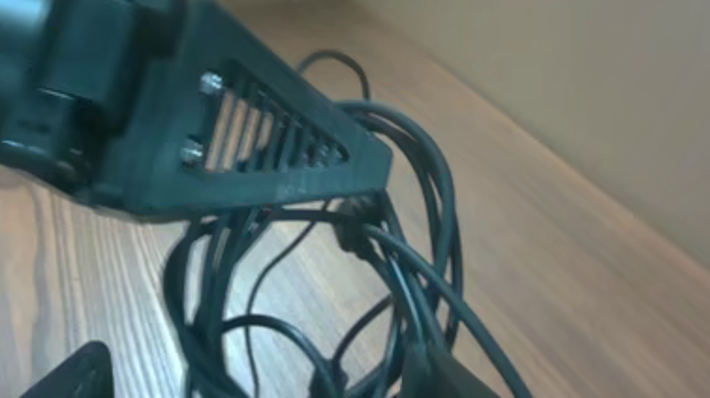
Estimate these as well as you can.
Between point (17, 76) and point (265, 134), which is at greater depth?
point (265, 134)
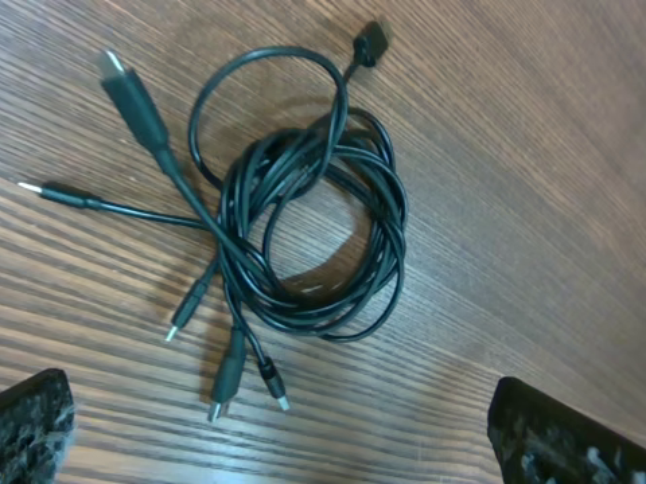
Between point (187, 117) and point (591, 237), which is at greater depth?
point (591, 237)
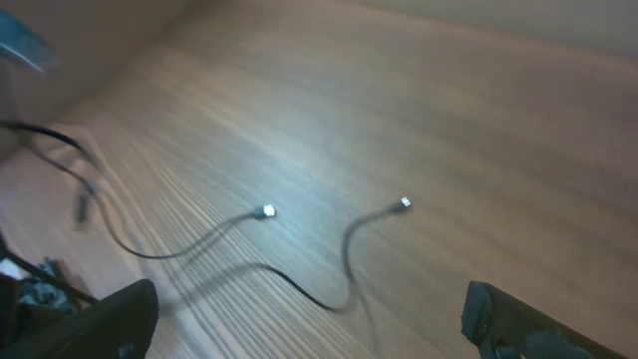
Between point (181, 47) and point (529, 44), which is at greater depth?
point (181, 47)
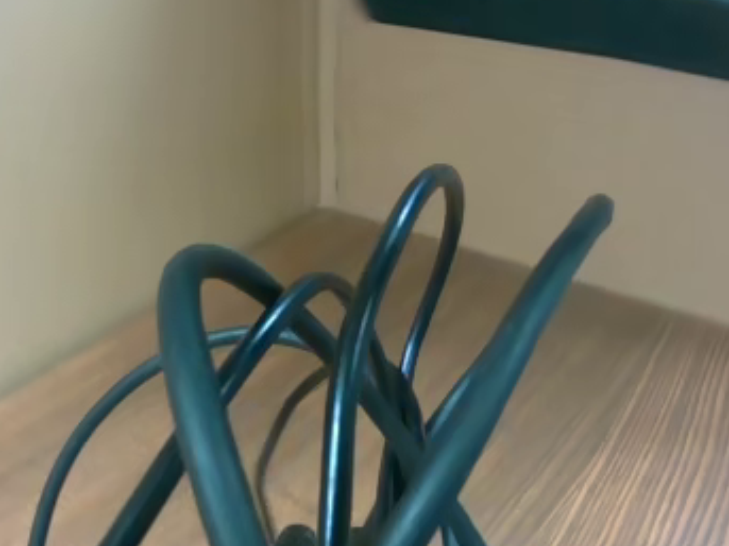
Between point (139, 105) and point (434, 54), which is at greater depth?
point (434, 54)
